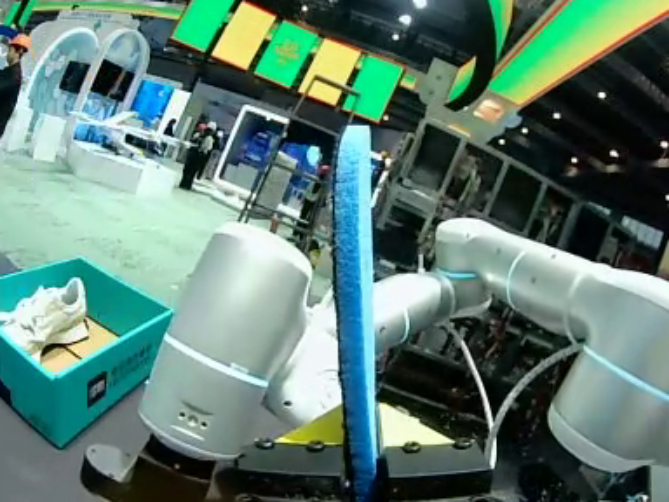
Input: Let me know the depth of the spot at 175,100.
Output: 5847 millimeters, roughly.
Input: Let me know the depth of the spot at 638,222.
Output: 5105 millimeters, roughly.
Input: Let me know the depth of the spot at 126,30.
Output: 4020 millimeters, roughly.
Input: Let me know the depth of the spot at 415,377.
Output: 2602 millimeters, roughly.
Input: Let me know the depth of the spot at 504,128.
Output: 5736 millimeters, roughly.
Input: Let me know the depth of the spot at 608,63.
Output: 3618 millimeters, roughly.
